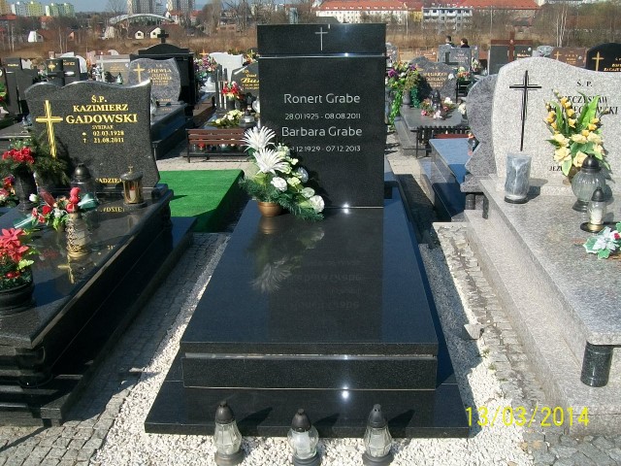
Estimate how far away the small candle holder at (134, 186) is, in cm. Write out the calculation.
Edge pixels: (130, 166), (134, 207)
Physical size ≈ 25.1 cm
Size in pixels = √((134 - 130)² + (207 - 166)²) = 41 px
Focal length ≈ 650 px
Depth = focal length · physical size / size in pixels = 650 · 25.1 / 41 = 397.9 cm
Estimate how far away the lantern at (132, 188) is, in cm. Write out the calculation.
Edge pixels: (129, 165), (132, 206)
Physical size ≈ 24.5 cm
Size in pixels = √((132 - 129)² + (206 - 165)²) = 41 px
Depth = focal length · physical size / size in pixels = 650 · 24.5 / 41 = 388.4 cm
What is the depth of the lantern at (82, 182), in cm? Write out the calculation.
Edge pixels: (80, 163), (84, 195)
Physical size ≈ 20.3 cm
Size in pixels = √((84 - 80)² + (195 - 163)²) = 32 px
Depth = focal length · physical size / size in pixels = 650 · 20.3 / 32 = 412.3 cm
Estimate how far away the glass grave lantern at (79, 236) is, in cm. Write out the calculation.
Edge pixels: (76, 212), (78, 258)
Physical size ≈ 24.4 cm
Size in pixels = √((78 - 76)² + (258 - 212)²) = 46 px
Depth = focal length · physical size / size in pixels = 650 · 24.4 / 46 = 344.8 cm
